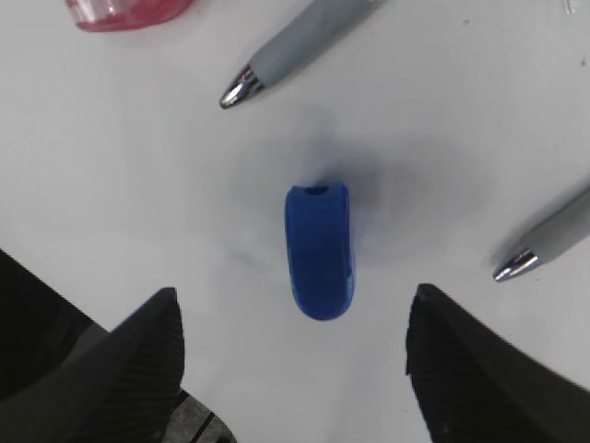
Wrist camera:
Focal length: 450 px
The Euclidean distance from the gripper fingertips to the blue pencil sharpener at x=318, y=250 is 0.7 inches.
